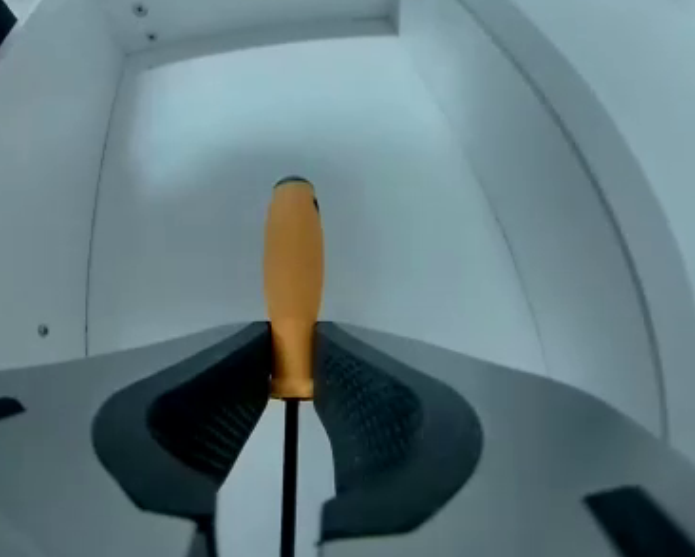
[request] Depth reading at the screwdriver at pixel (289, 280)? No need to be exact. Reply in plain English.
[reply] It's about 12cm away.
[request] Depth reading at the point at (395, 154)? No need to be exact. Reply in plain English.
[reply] It's about 21cm away.
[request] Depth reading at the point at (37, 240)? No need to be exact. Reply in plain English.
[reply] It's about 11cm away.
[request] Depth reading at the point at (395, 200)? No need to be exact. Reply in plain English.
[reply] It's about 20cm away.
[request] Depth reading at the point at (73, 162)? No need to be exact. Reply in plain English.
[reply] It's about 13cm away.
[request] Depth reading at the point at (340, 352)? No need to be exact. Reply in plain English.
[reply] It's about 10cm away.
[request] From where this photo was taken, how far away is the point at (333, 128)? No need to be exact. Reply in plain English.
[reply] Depth: 20cm.
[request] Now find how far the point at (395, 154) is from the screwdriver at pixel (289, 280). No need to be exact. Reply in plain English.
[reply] 14cm
